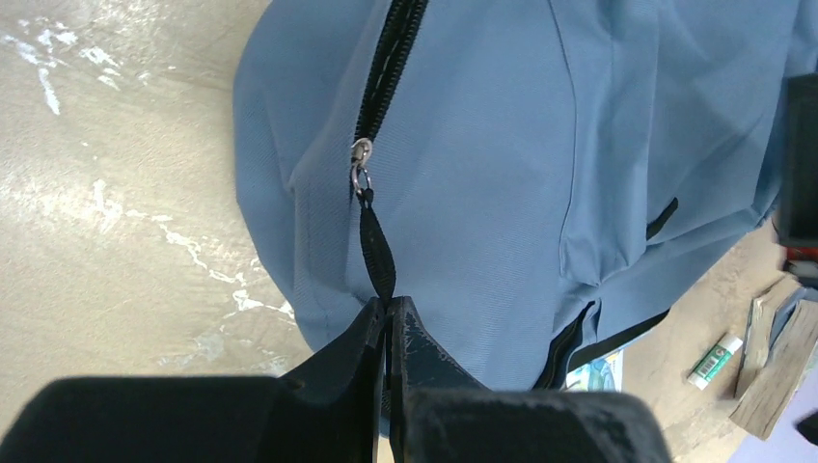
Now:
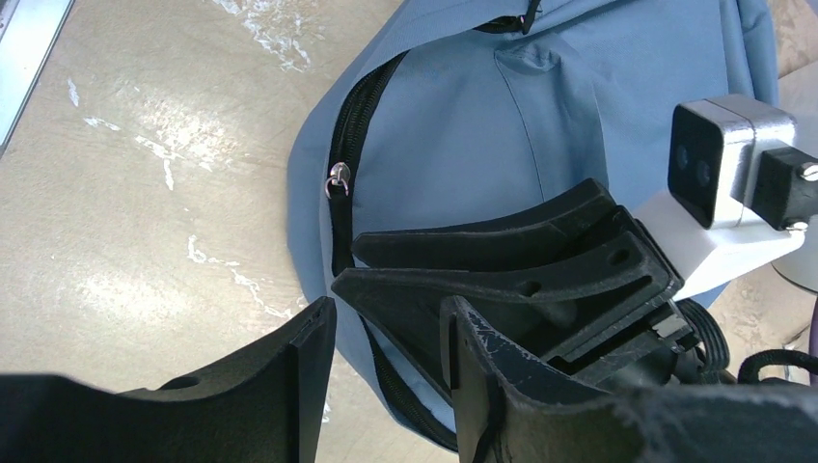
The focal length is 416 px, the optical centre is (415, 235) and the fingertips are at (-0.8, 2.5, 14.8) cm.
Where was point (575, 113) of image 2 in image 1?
[622, 32]
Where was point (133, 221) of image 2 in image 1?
[2, 158]
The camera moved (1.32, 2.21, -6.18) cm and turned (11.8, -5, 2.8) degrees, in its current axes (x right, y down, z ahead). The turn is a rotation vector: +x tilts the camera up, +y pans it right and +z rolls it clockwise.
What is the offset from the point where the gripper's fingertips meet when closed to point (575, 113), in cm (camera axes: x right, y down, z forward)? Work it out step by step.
Same point in image 1: (622, 32)
Lens distortion: small
Without the rotation = (622, 32) rotated by (-11.8, 5, -2.8) degrees = (643, 113)
Disparity in x = 643 - 575 = 68 px
Pixels from centre = 643 - 415 = 228 px
Depth = (focal length * move right - pixels from centre * move ahead) / disparity = (416 * 1.32 - 228 * (-6.18)) / 68 = (549.12 - (-1409.04)) / 68 = 1958.16 / 68 = 28.8 cm
Right of the camera = (x - centre x) * depth / focal length = (575 - 415) * 28.8 / 416 = 11.1 cm
Down from the camera = (y - centre y) * depth / focal length = (113 - 235) * 28.8 / 416 = -8.4 cm
Offset = (right, down, depth) - fingertips = (11.1, -8.4, 28.8) - (-0.8, 2.5, 14.8) = (11.9, -10.9, 14.0) cm
Between the fingers? no
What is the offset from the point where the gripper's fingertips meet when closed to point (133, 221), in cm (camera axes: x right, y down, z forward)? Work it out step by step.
Same point in image 1: (2, 158)
Lens distortion: small
Without the rotation = (2, 158) rotated by (-11.8, 5, -2.8) degrees = (71, 265)
Disparity in x = 71 - 133 = -62 px
Pixels from centre = 71 - 415 = -344 px
Depth = (focal length * move right - pixels from centre * move ahead) / disparity = (416 * 1.32 - (-344) * (-6.18)) / (-62) = (549.12 - 2125.92) / (-62) = -1576.8 / (-62) = 25.4 cm
Right of the camera ≈ -17.4 cm
Down from the camera ≈ -0.9 cm
Offset = (right, down, depth) - fingertips = (-17.4, -0.9, 25.4) - (-0.8, 2.5, 14.8) = (-16.6, -3.4, 10.6) cm
Between the fingers? no
